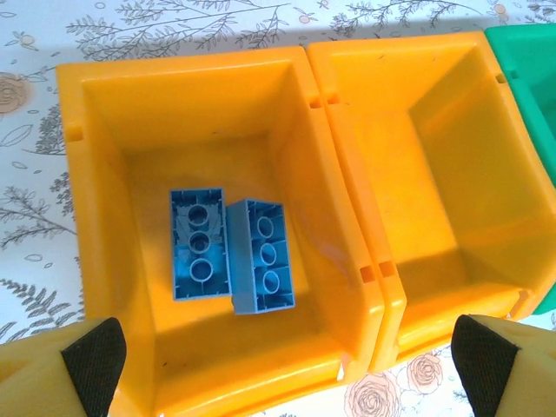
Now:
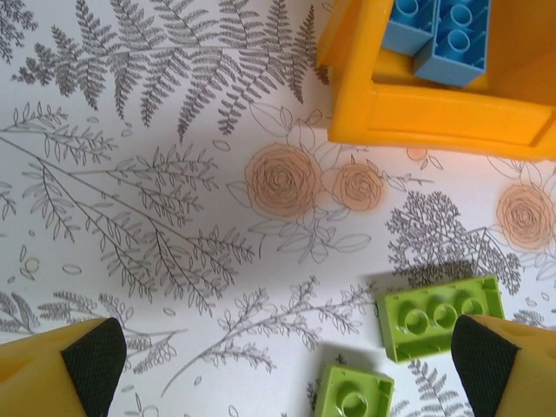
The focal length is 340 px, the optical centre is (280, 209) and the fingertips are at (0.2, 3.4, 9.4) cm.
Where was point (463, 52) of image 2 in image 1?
[275, 292]
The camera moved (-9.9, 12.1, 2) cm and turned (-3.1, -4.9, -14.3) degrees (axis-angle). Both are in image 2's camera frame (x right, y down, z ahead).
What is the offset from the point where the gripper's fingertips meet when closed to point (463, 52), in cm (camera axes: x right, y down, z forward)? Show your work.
Match in image 1: (275, 292)
Lens distortion: small
Corrected for the turn = (275, 292) rotated by (3.1, 4.9, 14.3) degrees = (286, 273)
Disparity in y = 273 - 52 = 221 px
Pixels from centre = 273 - 209 = 64 px
Depth = (focal length · move down - pixels from centre · move ahead) / disparity = (340 · 12.1 - 64 · 2) / 221 = (4114 - 128) / 221 = 3986 / 221 = 18.0 cm
Right of the camera = (x - centre x) · depth / focal length = (463 - 280) · 18.0 / 340 = 9.7 cm
Down from the camera = (y - centre y) · depth / focal length = (52 - 209) · 18.0 / 340 = -8.3 cm
From the fingertips = (right, down, depth) - fingertips = (9.7, -8.3, 18.0) - (0.2, 3.4, 9.4) = (9.5, -11.7, 8.6) cm
Between the fingers? no
